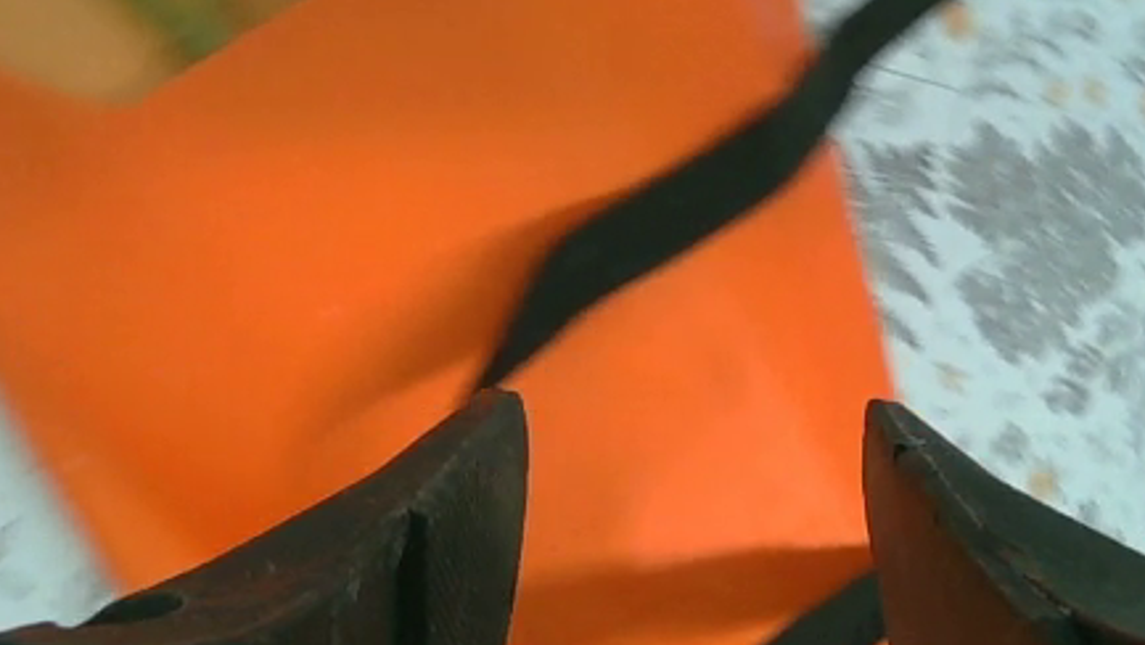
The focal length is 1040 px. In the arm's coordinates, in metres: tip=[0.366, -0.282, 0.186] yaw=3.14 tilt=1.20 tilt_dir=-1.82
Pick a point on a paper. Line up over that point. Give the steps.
Paper: at (376, 228)
Where the gripper would land: (370, 485)
Gap right in the picture: about -0.017 m
Gap up in the picture: about 0.059 m
Picture right, in the arm's axes = (cos(yaw), sin(yaw)) = (cos(3.14), sin(3.14)) = (-1.000, 0.002)
Picture up, in the arm's axes = (-sin(yaw), cos(yaw)) = (-0.002, -1.000)
Move = gap right * picture right + gap up * picture up = -0.017 * (-1.000, 0.002) + 0.059 * (-0.002, -1.000) = (0.017, -0.059) m
Target = tip + move = (0.366, -0.282) + (0.017, -0.059) = (0.383, -0.341) m
Distance to move = sqrt(0.017^2 + (-0.059)^2) = 0.061 m
Lined up before moving (within 0.02 m)? 0.061 >= 0.02, so no
